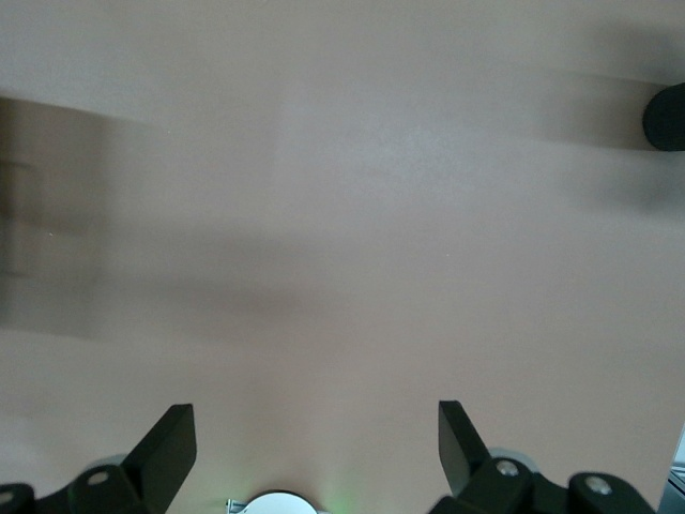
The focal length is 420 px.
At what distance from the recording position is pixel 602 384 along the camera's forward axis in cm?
70.1

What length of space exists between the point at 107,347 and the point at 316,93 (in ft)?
1.706

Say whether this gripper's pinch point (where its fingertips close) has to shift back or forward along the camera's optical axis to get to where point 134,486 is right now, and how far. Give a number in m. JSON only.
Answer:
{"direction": "back", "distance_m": 0.056}

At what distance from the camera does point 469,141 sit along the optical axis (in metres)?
0.622

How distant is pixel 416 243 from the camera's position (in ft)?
2.126

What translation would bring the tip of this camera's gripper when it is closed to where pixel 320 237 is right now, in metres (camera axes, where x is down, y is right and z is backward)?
(-0.093, -0.027, -0.479)

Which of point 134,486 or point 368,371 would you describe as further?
point 368,371

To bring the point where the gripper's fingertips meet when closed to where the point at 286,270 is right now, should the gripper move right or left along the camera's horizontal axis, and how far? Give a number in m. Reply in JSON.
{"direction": "left", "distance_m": 0.081}

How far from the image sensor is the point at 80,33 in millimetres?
580

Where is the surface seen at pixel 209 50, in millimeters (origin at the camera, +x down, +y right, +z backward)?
(-297, -194, -588)

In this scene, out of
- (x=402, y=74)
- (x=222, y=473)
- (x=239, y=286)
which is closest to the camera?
(x=402, y=74)

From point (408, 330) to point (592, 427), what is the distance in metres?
0.377

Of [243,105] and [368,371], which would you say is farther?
[368,371]

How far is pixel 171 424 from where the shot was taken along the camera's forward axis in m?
0.131

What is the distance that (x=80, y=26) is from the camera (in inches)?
22.75

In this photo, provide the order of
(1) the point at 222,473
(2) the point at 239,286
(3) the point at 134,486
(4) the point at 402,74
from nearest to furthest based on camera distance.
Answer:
(3) the point at 134,486, (4) the point at 402,74, (2) the point at 239,286, (1) the point at 222,473

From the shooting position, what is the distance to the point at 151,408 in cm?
68.9

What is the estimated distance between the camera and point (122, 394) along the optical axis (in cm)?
68.3

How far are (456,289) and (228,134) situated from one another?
16.71 inches

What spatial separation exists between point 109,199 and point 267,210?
238 mm

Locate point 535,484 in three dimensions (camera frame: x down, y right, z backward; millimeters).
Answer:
(55, 46, -100)

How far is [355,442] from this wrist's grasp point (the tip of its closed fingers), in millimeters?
605

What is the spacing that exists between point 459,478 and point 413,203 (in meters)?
0.538

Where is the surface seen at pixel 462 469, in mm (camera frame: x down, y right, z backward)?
(61, 34, -120)

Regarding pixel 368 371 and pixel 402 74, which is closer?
pixel 402 74

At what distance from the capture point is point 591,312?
0.677 m

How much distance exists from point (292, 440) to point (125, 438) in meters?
0.284
